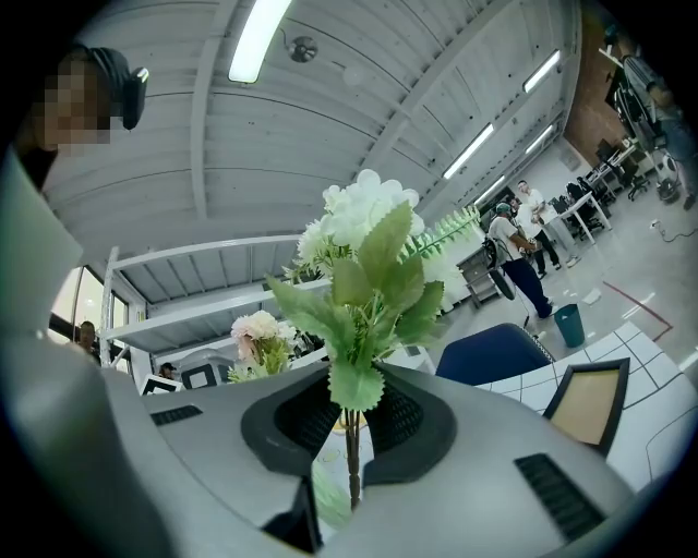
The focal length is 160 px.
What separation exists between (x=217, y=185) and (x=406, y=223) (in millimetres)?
2148

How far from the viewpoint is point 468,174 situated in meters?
2.844

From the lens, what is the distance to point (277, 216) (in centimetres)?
200.6

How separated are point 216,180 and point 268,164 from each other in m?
0.587

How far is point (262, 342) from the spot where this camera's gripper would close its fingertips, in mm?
201

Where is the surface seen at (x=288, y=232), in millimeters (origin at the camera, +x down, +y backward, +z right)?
(-701, -2283, -913)

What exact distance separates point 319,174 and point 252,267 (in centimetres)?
146.1

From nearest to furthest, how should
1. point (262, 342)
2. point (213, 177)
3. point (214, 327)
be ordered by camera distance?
point (262, 342)
point (214, 327)
point (213, 177)

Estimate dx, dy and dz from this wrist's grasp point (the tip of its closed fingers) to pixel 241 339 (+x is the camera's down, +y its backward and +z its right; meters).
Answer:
(0.050, -0.141, -0.183)

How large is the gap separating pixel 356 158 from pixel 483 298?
14.157 feet

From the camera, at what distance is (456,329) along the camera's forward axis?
300.7 centimetres

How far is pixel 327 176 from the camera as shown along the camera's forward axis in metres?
1.964

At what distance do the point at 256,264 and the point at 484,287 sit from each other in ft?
15.639

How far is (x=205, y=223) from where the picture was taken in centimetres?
148.3

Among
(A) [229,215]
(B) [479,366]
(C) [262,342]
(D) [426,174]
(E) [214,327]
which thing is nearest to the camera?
(C) [262,342]

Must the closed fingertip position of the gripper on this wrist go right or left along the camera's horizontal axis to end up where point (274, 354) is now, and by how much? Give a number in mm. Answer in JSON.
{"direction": "left", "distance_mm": 114}

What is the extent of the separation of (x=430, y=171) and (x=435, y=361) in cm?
328.6

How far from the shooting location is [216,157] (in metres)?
1.092

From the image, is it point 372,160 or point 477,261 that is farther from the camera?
point 477,261

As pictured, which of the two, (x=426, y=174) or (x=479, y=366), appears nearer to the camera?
(x=479, y=366)

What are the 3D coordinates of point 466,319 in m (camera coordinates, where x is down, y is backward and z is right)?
(0.910, -3.294, 2.657)

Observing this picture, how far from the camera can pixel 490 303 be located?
3.253m

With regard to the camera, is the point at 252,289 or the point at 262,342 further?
the point at 252,289

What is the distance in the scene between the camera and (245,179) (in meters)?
1.471

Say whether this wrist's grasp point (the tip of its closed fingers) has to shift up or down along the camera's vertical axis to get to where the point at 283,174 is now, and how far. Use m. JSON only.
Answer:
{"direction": "up", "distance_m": 1.291}

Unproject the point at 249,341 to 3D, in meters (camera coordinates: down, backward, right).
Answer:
(0.105, -0.246, -0.173)

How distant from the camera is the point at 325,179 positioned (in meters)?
1.997
